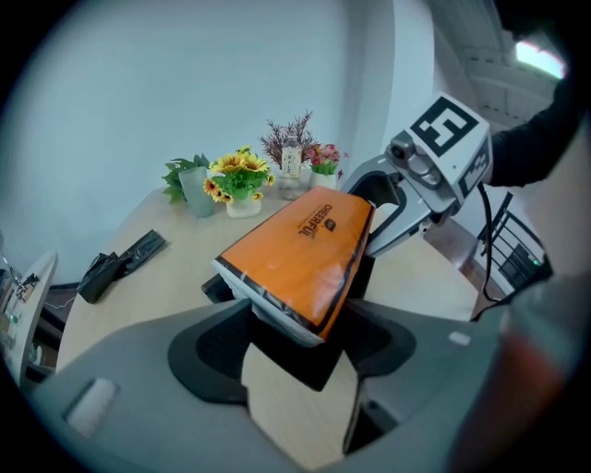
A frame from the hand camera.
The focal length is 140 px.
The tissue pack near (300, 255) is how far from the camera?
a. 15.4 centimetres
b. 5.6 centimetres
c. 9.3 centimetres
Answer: c
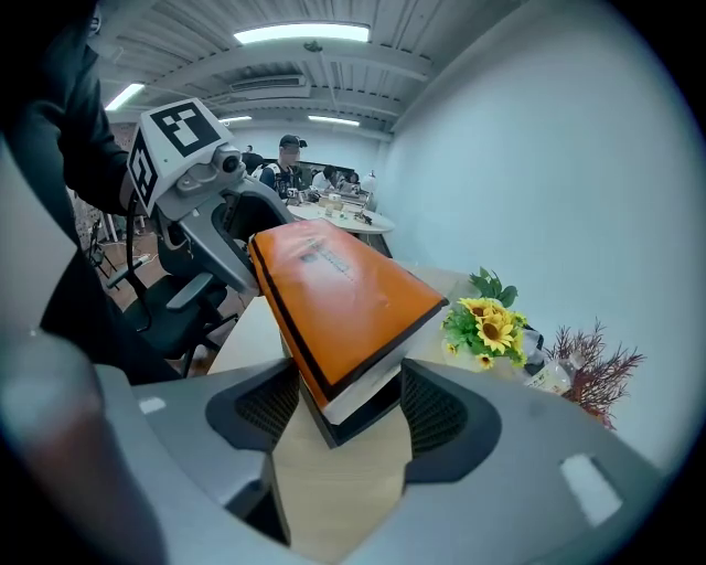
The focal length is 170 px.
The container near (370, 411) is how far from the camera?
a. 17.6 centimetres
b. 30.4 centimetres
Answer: a
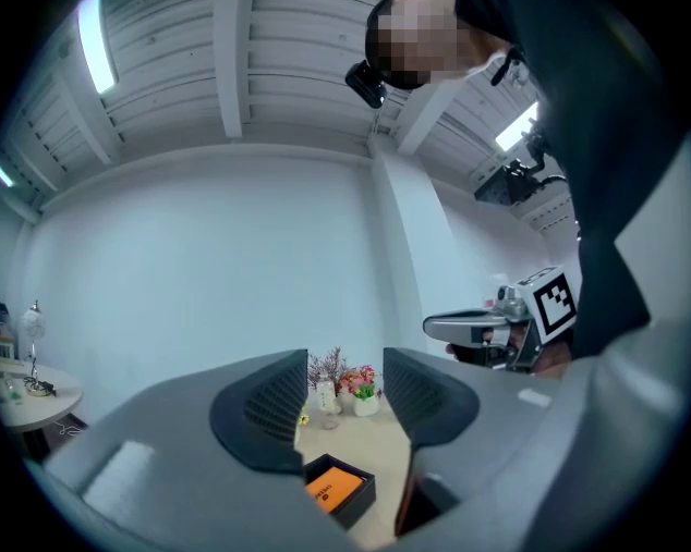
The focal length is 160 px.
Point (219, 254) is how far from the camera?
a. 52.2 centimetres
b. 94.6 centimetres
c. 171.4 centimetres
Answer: b
